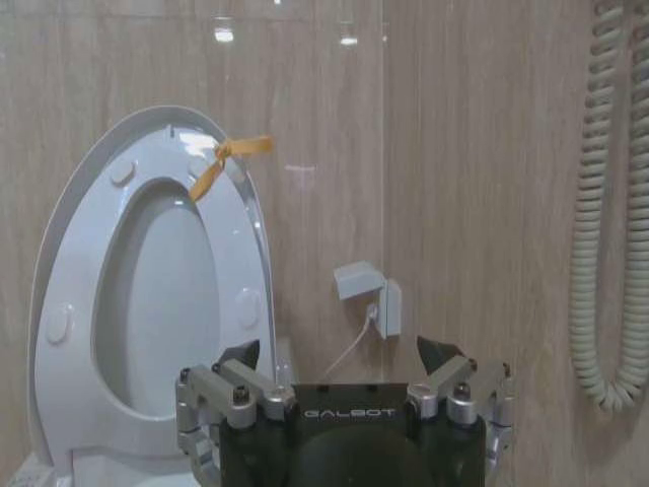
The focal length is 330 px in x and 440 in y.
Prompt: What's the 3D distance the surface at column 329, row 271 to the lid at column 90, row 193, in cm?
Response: 54.6

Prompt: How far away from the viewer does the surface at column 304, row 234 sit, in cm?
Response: 88.8

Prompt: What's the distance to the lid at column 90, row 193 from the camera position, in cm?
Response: 56.2

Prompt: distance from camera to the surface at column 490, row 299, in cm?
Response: 43.5

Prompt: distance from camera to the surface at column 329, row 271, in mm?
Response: 897

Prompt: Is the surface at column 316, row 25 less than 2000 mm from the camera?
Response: Yes.

